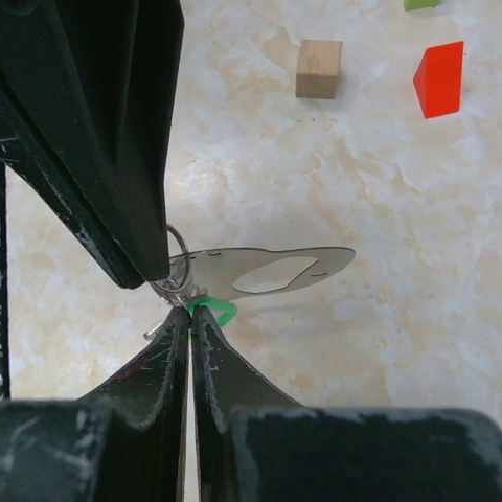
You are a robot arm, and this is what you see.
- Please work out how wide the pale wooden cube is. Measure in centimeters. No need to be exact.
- 3cm.
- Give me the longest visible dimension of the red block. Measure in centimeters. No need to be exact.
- 5cm.
